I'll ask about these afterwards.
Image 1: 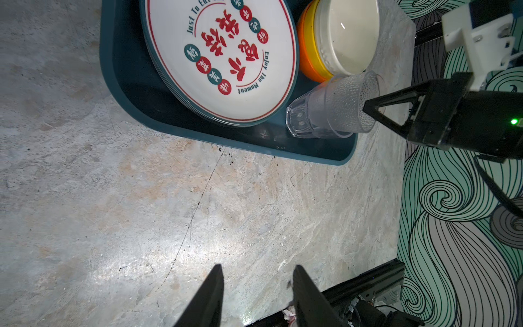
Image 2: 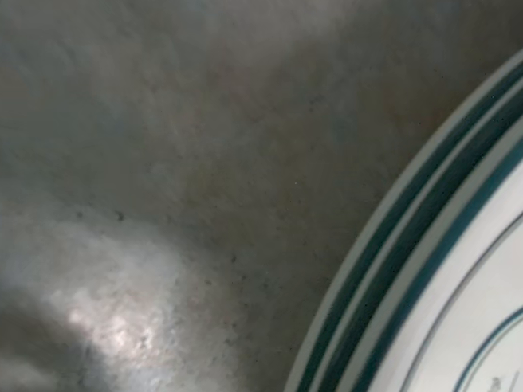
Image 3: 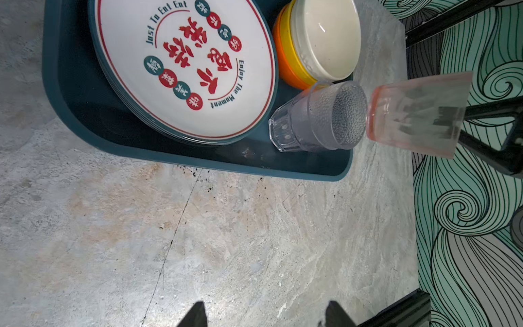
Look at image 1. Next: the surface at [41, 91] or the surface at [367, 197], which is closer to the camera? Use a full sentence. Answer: The surface at [41, 91] and the surface at [367, 197] differ in depth, and the closer of them is the surface at [41, 91].
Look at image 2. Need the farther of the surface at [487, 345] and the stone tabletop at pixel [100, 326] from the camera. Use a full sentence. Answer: Measured from the camera, the farther of the surface at [487, 345] and the stone tabletop at pixel [100, 326] is the surface at [487, 345].
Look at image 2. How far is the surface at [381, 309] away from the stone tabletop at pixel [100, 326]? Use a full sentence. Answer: The surface at [381, 309] and the stone tabletop at pixel [100, 326] are 2.1 inches apart.
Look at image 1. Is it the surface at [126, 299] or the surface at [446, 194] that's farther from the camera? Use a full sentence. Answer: Seen from the camera, of the surface at [126, 299] and the surface at [446, 194] the further one is the surface at [446, 194].
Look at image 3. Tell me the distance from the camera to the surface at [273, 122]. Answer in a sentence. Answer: The distance between the camera and the surface at [273, 122] comes out to 13.4 inches.
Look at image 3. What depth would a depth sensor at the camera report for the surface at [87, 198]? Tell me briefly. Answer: The depth of the surface at [87, 198] is 8.6 inches.
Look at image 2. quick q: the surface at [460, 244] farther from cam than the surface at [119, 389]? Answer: no
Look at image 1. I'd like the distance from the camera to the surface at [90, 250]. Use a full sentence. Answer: From the lens, the surface at [90, 250] is about 7.8 inches away.
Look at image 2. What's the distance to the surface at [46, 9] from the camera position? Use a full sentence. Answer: The surface at [46, 9] appears at a camera distance of 3.3 inches.
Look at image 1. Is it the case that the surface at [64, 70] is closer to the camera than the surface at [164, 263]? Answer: yes
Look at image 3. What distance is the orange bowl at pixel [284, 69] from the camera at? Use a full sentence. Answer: Measured from the camera, the orange bowl at pixel [284, 69] is 12.6 inches away.
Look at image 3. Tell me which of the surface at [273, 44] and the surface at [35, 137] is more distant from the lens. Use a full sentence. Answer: From the camera's viewpoint, the farther of the surface at [273, 44] and the surface at [35, 137] is the surface at [273, 44].
